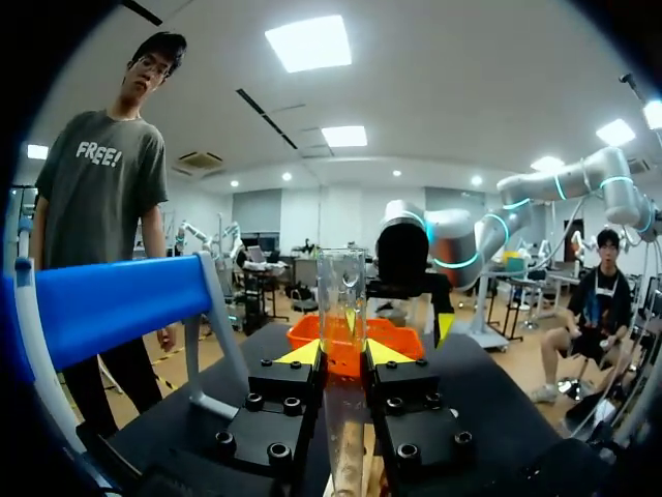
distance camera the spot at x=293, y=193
Approx. 5.40 meters.
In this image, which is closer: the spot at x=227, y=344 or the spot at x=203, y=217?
The spot at x=227, y=344.
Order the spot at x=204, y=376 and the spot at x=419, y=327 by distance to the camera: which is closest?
The spot at x=204, y=376.
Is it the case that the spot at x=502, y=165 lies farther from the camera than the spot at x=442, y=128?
Yes.
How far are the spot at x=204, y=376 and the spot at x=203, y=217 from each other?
Approx. 5.60 meters.
